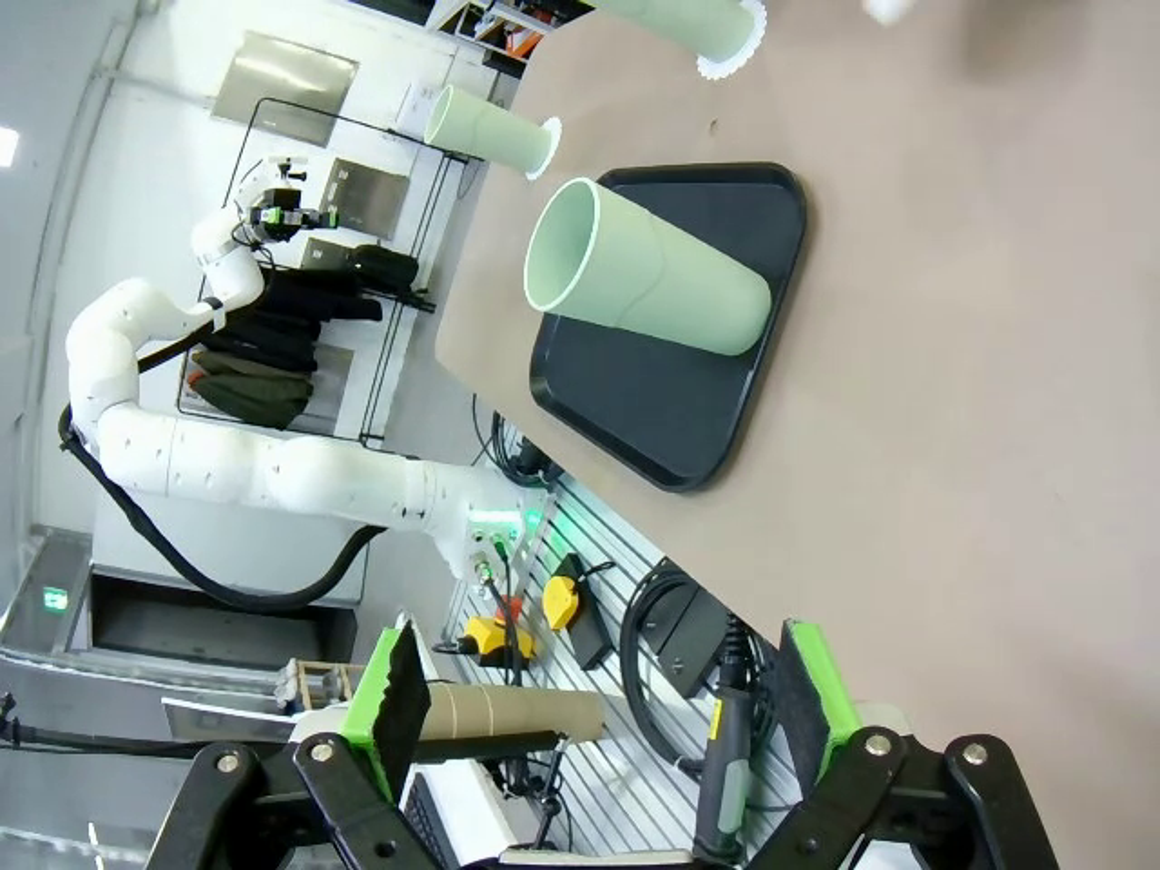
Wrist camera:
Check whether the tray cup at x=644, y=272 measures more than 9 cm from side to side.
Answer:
No
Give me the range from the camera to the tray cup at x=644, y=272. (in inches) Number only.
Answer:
14.5
